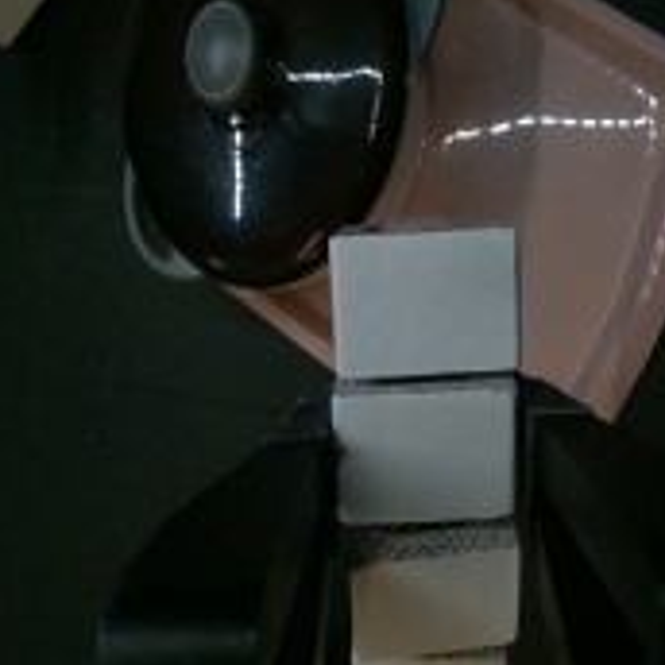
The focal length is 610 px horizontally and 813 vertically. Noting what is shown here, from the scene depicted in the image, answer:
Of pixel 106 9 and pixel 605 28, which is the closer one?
pixel 605 28

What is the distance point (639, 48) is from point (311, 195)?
12.9cm

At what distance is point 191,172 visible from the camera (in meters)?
0.201

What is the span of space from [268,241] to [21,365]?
0.646 feet

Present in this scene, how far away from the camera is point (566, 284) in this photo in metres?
0.233

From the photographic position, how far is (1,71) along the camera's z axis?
327mm

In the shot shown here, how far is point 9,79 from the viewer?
325 mm

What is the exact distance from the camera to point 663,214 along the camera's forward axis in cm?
21.8

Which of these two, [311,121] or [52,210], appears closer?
[311,121]

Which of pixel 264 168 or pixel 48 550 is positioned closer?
pixel 264 168

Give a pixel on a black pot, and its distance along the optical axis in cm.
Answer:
(272,83), 18.4 cm

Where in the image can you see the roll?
(431, 462)

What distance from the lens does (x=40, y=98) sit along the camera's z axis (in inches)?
12.51

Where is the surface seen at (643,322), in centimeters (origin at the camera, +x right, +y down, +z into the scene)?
(11.9, -0.3, 22.1)

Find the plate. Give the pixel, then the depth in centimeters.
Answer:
(608, 172), 22.6 centimeters

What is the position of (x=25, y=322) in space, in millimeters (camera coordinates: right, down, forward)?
(-156, -4, 325)

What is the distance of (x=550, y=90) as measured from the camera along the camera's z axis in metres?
0.232

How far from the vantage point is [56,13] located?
0.313m

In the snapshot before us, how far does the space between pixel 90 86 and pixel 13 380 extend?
120 mm
